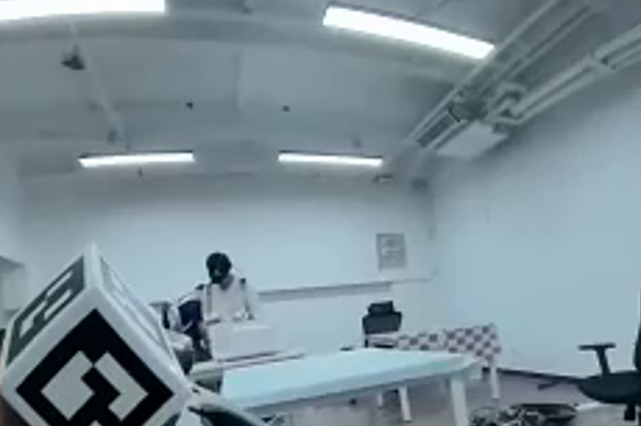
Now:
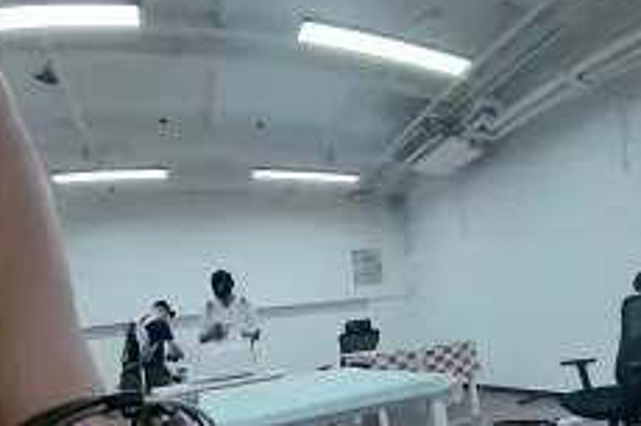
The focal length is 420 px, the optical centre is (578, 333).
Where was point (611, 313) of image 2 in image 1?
[632, 298]
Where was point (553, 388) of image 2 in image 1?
[572, 373]
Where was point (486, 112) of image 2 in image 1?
[510, 96]
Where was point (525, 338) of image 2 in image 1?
[546, 322]
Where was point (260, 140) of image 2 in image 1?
[286, 124]
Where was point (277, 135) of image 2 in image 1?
[303, 118]
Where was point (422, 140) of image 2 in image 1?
[446, 124]
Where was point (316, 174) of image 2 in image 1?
[341, 157]
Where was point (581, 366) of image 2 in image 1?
[600, 350]
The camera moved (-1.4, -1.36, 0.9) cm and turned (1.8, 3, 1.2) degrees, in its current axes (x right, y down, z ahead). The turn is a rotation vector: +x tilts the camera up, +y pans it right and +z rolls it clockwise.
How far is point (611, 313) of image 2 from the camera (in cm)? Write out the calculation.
Match in image 1: (632, 298)
Lens distortion: small
Without the rotation = (632, 298) rotated by (-1.8, -3, -1.2) degrees = (609, 311)
Shift in x = 609 - 611 = -2 px, too small to triangulate
Depth by eye: about 358.6 cm
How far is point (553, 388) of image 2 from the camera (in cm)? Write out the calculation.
Match in image 1: (572, 373)
Lens distortion: small
Without the rotation = (572, 373) rotated by (-1.8, -3, -1.2) degrees = (551, 387)
Shift in x = 551 - 553 = -2 px, too small to triangulate
Depth by eye: about 421.2 cm
